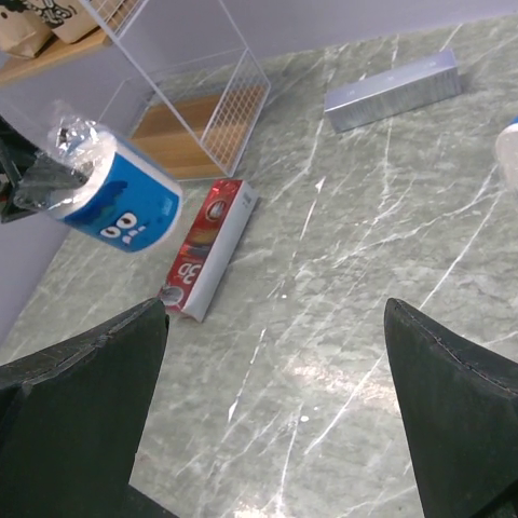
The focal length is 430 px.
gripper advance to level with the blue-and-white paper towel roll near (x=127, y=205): 25.8 centimetres
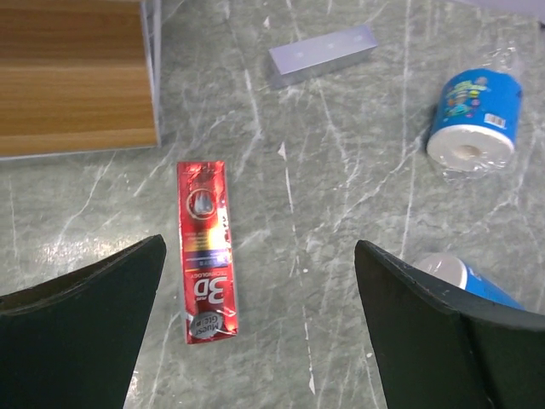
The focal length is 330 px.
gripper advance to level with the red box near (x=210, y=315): 5.4 centimetres
